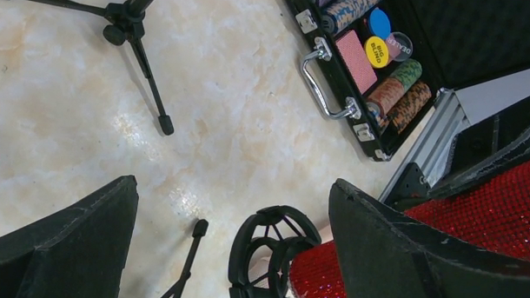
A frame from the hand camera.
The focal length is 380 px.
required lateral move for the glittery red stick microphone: right
